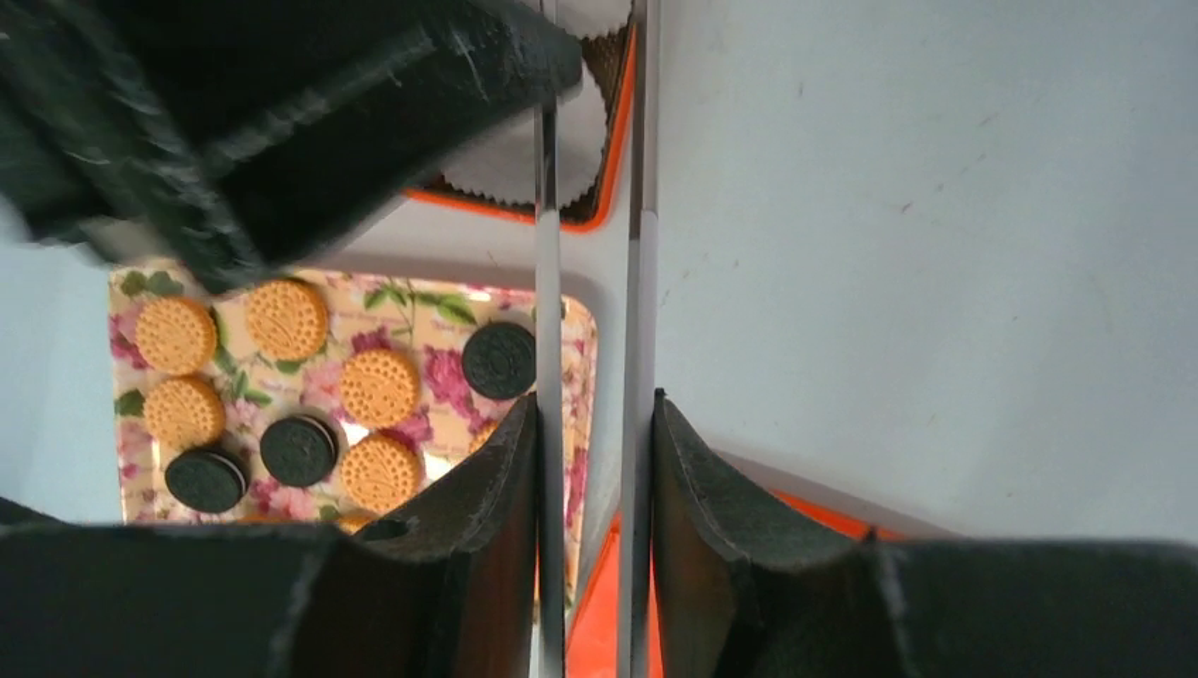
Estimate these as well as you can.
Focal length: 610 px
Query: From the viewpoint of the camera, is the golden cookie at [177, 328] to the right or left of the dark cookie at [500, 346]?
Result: left
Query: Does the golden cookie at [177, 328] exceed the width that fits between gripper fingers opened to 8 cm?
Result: no
